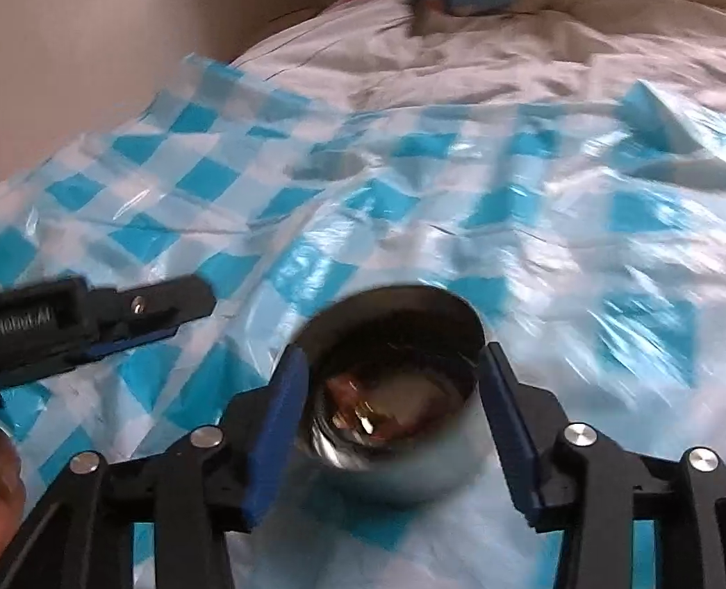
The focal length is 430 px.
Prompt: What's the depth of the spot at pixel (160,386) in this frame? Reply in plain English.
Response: That's 274mm.

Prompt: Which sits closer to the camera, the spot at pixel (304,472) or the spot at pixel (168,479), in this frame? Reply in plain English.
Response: The closer one is the spot at pixel (168,479).

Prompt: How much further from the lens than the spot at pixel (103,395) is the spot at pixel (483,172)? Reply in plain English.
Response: The spot at pixel (483,172) is farther by 87mm.

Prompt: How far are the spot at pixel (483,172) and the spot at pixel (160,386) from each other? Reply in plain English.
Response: About 317mm apart.

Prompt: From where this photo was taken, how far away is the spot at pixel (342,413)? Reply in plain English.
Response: 204mm, roughly.

